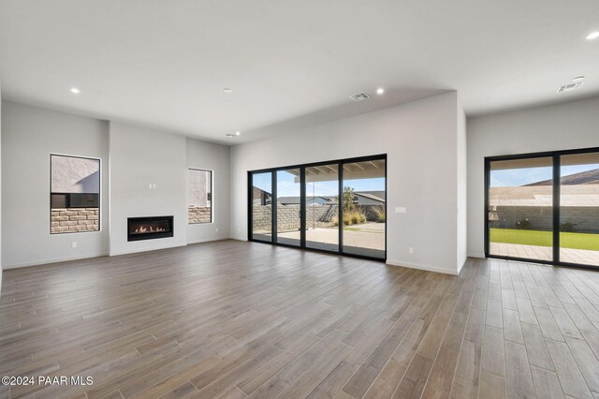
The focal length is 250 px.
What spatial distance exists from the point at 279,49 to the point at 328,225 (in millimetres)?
4208

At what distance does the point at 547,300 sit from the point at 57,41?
22.6ft

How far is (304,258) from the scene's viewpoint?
18.5ft

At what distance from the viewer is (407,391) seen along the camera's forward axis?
5.61ft

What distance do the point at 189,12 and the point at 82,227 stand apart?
559 centimetres

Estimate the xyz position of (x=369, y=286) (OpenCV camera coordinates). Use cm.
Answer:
(106, 132, 377)

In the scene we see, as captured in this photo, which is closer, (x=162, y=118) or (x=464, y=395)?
(x=464, y=395)

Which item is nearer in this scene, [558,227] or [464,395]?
[464,395]

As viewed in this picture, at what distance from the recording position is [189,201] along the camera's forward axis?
7703 mm

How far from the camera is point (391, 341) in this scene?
231 cm

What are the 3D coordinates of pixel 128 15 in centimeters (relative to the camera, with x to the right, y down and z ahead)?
(-174, -188, 254)

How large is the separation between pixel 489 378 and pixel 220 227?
7.68m

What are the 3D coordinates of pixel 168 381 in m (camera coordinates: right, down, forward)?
(-0.94, 1.31, 1.79)

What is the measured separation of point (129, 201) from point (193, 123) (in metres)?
2.52

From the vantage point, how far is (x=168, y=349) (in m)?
2.19

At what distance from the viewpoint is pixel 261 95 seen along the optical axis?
14.6 feet

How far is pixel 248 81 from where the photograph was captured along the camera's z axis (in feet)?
12.9

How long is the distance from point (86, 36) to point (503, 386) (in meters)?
5.14

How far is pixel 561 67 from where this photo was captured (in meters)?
3.49

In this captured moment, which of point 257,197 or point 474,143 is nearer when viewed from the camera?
point 474,143

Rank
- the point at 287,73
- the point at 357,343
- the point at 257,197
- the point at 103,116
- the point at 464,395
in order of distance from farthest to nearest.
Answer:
1. the point at 257,197
2. the point at 103,116
3. the point at 287,73
4. the point at 357,343
5. the point at 464,395

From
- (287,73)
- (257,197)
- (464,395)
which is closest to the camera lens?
(464,395)

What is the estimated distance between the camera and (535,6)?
2381 mm
